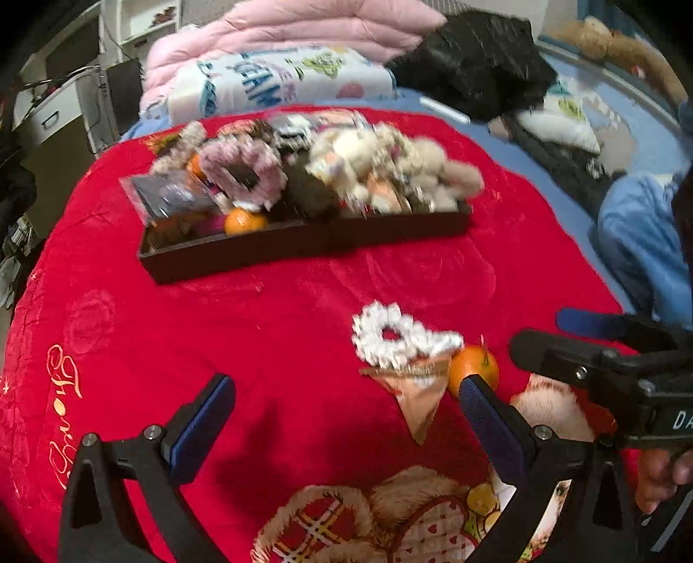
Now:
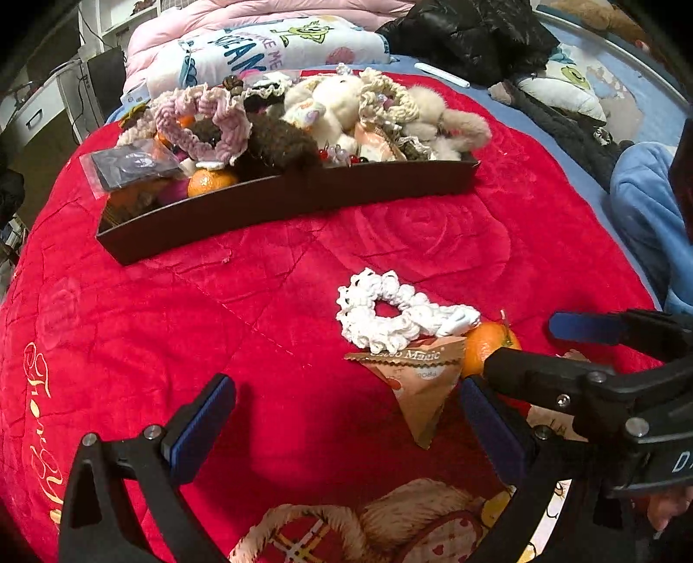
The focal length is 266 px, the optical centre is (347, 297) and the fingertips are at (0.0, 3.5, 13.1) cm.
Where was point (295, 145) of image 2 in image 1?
[323, 200]
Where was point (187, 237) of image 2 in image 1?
[222, 266]
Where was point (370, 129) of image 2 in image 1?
[381, 180]
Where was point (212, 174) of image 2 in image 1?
[248, 215]
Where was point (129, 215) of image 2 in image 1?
[167, 240]
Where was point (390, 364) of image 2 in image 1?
[394, 376]
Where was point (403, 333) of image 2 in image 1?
[405, 353]
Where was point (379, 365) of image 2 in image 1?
[386, 377]
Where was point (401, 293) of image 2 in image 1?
[403, 322]
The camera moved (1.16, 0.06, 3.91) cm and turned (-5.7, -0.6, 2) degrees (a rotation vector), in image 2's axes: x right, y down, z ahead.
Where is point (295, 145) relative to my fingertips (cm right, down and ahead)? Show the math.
Match in image 1: (323, 200)
Lens distortion: too large to triangulate
Depth ≈ 13.2 cm
Right of the camera ≈ -3.0 cm
Down from the camera ≈ -8.7 cm
From the fingertips = (right, down, depth) − fingertips = (-3.0, -8.7, 13.2) − (0.0, 3.5, 13.1) = (-3.0, -12.2, 0.1) cm
Would closing now pinch that exact spot? no
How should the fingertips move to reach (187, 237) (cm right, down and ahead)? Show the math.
Match in image 1: (222, 266)
Lens distortion: too large to triangulate
Depth ≈ 16.1 cm
Right of the camera ≈ -11.4 cm
Down from the camera ≈ -4.3 cm
From the fingertips = (right, down, depth) − fingertips = (-11.4, -4.3, 16.1) − (0.0, 3.5, 13.1) = (-11.4, -7.8, 3.0) cm
Would closing now pinch that exact spot? no
